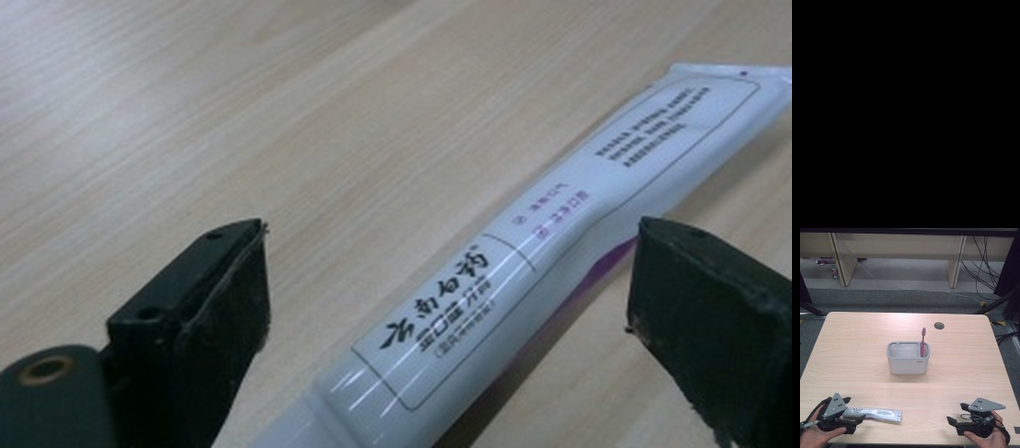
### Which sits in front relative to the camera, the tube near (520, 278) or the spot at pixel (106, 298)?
tube near (520, 278)

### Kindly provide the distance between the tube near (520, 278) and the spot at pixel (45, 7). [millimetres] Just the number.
257

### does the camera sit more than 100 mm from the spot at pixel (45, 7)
yes

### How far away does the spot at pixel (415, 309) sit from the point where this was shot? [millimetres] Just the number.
116

